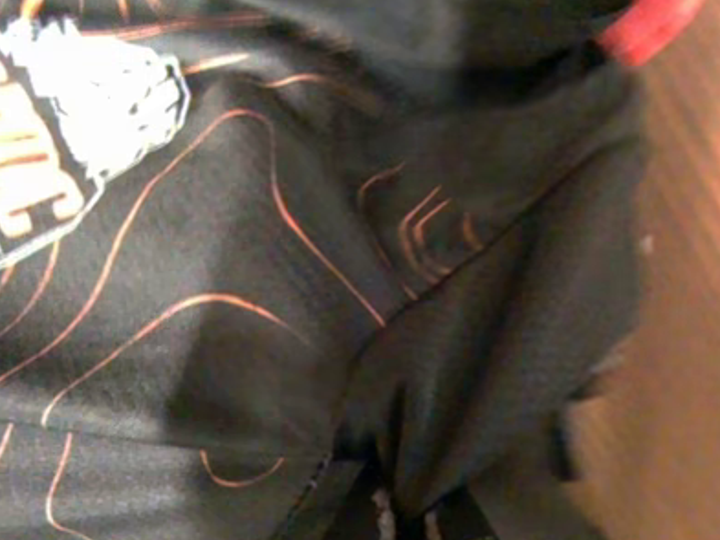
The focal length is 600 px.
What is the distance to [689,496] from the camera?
210mm

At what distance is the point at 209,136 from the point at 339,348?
0.07 m

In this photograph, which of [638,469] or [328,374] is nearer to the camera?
[328,374]

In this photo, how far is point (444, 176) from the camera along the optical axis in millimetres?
191

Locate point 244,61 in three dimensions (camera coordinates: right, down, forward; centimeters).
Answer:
(-3.6, -6.5, 19.1)

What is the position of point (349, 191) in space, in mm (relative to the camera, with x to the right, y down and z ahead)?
(-3, -25, 189)

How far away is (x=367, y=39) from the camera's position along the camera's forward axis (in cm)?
19.2

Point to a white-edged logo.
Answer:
(30,132)

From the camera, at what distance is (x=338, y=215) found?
18.5cm

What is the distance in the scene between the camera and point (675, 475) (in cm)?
20.9

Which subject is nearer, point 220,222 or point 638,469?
point 220,222

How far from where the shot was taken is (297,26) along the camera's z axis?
0.19 meters

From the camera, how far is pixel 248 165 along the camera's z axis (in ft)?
0.59

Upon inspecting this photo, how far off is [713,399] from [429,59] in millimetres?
160

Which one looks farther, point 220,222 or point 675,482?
point 675,482

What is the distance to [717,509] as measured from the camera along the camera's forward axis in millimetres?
211

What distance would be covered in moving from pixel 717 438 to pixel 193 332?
19.0 centimetres

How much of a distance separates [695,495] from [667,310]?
0.07 metres
